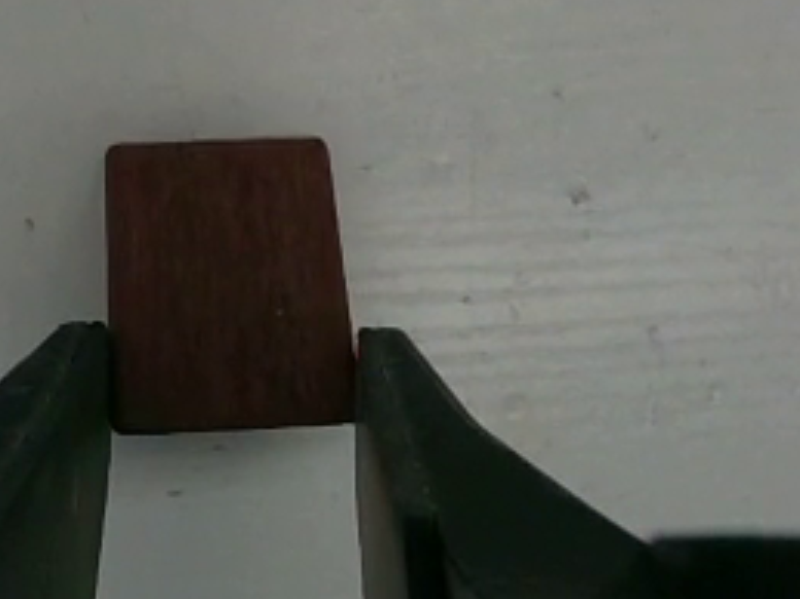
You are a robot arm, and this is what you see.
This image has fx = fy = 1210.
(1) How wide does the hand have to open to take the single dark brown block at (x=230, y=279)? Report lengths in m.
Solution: approximately 0.029 meters
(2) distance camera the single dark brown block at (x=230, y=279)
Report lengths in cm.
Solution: approximately 14.9 centimeters
